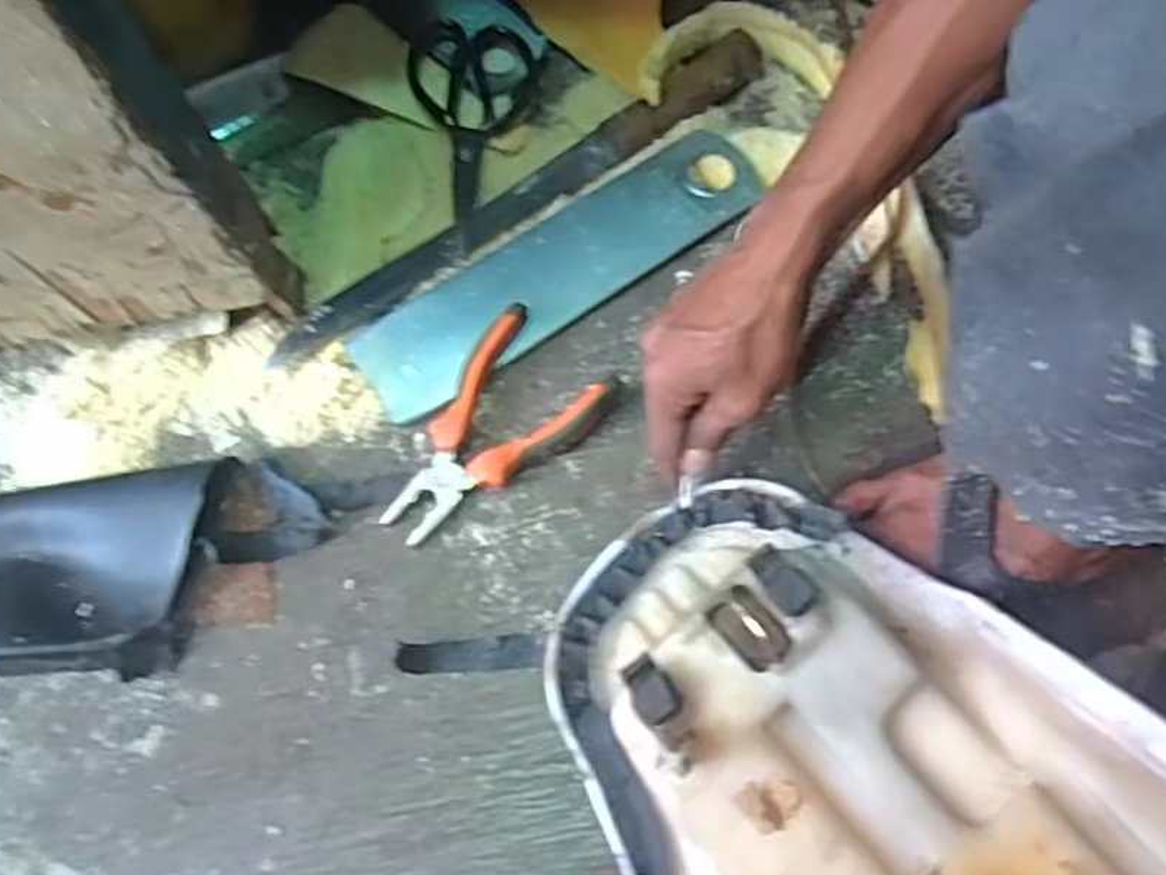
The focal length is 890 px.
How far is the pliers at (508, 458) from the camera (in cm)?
55.6
